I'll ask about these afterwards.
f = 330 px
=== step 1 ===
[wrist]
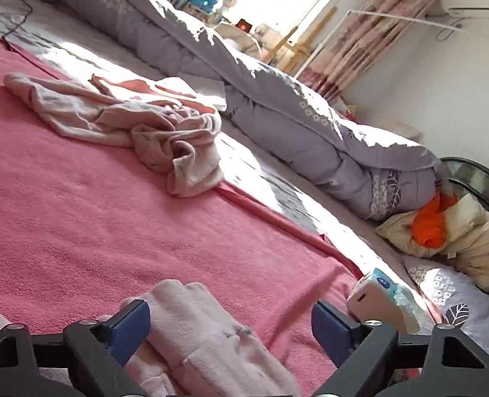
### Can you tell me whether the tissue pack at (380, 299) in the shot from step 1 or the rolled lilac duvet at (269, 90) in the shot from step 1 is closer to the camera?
tissue pack

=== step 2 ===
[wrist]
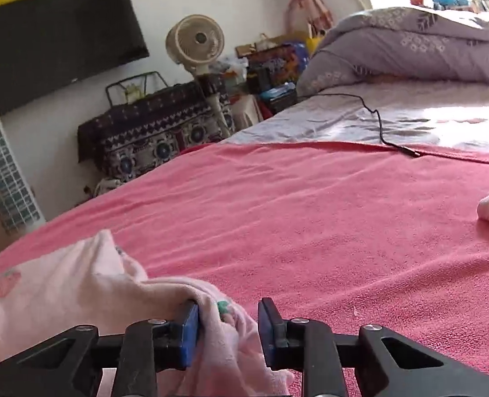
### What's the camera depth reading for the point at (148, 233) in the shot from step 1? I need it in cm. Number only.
28.6

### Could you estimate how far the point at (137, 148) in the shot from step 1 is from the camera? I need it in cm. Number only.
39.8

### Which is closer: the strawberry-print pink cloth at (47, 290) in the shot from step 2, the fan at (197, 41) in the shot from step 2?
strawberry-print pink cloth

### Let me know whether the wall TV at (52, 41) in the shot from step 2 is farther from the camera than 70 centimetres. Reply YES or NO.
YES

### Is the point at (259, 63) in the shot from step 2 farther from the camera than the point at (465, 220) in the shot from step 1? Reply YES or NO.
YES

